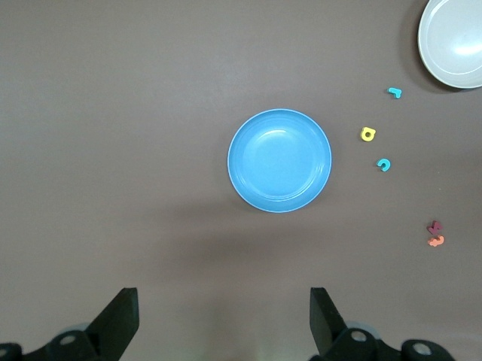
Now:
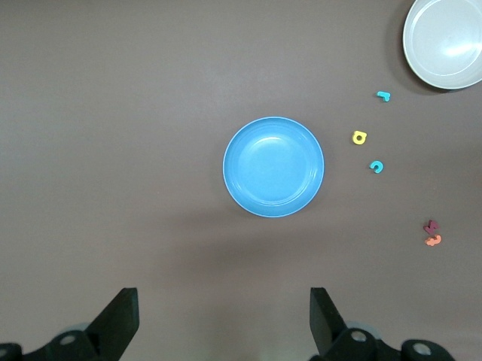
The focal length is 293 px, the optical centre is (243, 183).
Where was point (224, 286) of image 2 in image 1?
[223, 281]
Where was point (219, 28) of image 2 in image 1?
[229, 13]
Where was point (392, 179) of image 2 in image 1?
[398, 178]
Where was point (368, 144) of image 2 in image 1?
[377, 141]
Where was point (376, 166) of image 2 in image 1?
[384, 164]
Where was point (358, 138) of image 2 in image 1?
[367, 134]
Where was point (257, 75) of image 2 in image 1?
[267, 65]
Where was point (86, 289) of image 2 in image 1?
[80, 282]
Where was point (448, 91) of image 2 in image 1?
[460, 90]
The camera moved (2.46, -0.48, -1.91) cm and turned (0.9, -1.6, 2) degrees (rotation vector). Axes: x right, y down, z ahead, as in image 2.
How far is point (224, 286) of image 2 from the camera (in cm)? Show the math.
Same point in image 1: (223, 281)
Lens distortion: small
Without the rotation = (223, 281) rotated by (-0.9, 1.6, -2) degrees = (235, 287)
Shift in x = 235 − 224 = 11 px
Pixels from centre = 235 − 243 = -8 px
Depth = (focal length × move right − pixels from centre × move ahead) / shift = (293 × 2.46 − (-8) × (-1.91)) / 11 = (720.78 − 15.28) / 11 = 705.5 / 11 = 64.1 cm
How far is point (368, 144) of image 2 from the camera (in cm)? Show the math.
Same point in image 1: (377, 141)
Lens distortion: small
Without the rotation = (377, 141) rotated by (-0.9, 1.6, -2) degrees = (385, 140)
Shift in x = 385 − 368 = 17 px
Pixels from centre = 385 − 243 = 142 px
Depth = (focal length × move right − pixels from centre × move ahead) / shift = (293 × 2.46 − 142 × (-1.91)) / 17 = (720.78 − (-271.22)) / 17 = 992 / 17 = 58.4 cm
